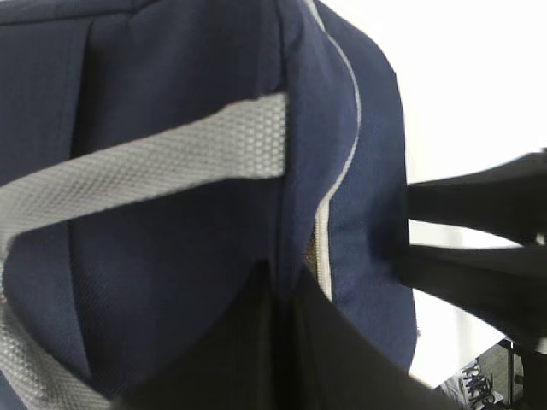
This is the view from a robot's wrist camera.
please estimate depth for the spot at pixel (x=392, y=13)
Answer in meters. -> Approximately 0.462 meters.
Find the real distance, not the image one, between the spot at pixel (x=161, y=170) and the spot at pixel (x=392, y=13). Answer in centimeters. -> ~43.2 centimeters
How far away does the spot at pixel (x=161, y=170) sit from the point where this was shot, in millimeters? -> Maybe 107 millimeters.
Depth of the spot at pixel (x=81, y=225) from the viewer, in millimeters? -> Looks like 123 millimeters.
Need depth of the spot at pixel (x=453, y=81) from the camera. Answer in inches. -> Its depth is about 20.9 inches.
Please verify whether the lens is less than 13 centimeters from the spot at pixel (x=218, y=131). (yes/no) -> Yes.
